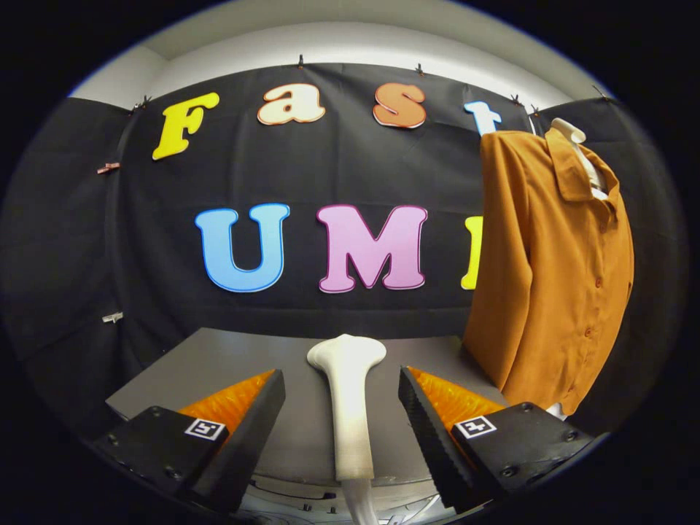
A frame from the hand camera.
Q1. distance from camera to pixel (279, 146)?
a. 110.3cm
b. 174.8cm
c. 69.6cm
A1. c

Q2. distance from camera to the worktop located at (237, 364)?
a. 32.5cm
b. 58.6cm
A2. a

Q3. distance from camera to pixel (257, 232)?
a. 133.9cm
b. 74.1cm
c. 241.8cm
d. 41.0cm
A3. b

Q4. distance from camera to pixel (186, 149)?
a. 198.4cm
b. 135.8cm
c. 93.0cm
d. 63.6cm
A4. d

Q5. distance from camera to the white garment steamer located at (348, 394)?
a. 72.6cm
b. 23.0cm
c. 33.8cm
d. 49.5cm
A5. b

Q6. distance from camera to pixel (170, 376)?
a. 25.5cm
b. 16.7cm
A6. a

